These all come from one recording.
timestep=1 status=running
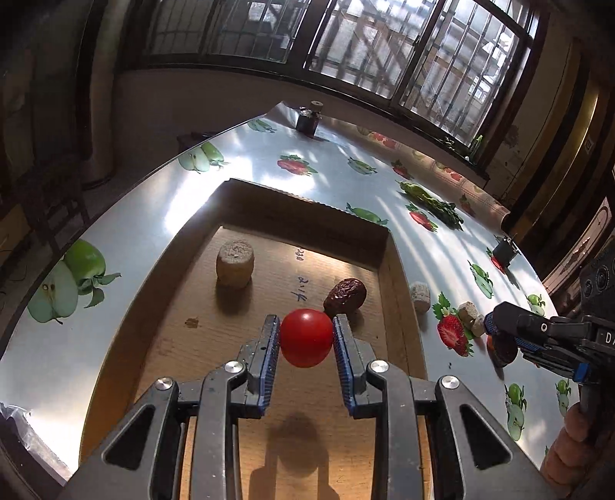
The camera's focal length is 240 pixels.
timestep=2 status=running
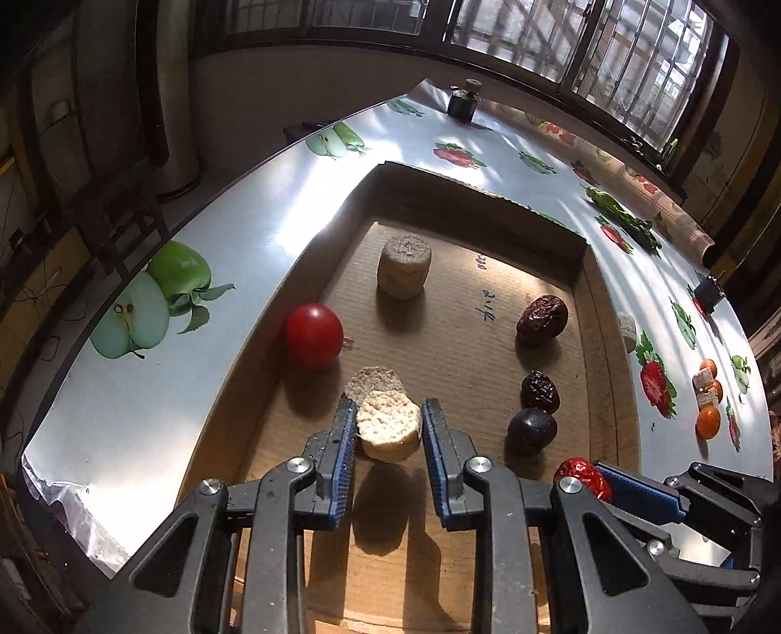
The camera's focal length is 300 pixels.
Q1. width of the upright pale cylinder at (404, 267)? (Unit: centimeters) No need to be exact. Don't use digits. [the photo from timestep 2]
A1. three centimetres

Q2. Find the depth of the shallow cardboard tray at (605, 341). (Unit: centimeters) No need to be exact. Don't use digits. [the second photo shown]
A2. eighteen centimetres

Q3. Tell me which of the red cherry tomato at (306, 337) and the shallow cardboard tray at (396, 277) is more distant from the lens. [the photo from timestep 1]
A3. the shallow cardboard tray

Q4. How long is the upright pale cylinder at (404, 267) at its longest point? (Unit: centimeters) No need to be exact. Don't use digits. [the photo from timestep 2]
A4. four centimetres

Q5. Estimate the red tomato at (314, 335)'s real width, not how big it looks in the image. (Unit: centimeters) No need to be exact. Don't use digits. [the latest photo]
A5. three centimetres

